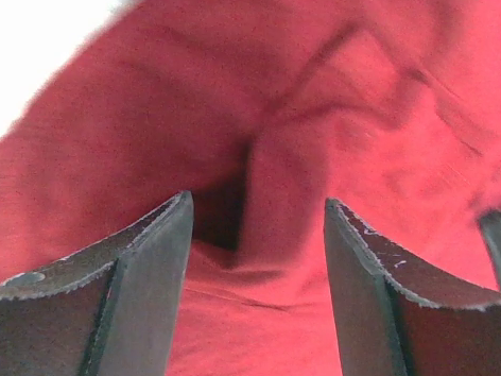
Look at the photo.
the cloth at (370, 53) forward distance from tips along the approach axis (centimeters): 7.2
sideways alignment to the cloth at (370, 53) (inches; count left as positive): -1.9
